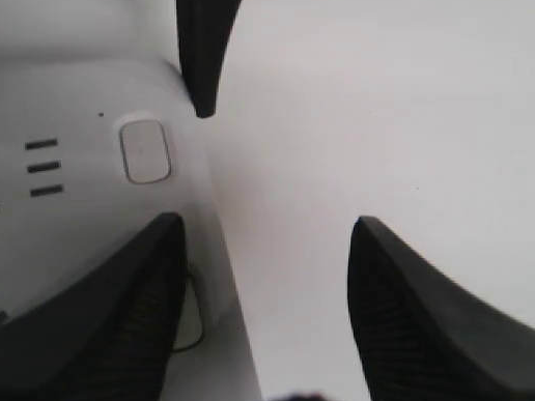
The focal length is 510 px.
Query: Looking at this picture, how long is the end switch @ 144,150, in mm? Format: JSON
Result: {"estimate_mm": 17}
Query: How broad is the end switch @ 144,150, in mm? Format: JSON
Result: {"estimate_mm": 11}
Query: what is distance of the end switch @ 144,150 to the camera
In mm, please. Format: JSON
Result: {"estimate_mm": 129}
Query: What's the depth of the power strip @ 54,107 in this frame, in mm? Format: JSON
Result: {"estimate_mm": 127}
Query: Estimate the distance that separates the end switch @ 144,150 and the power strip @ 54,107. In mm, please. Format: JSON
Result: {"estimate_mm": 24}
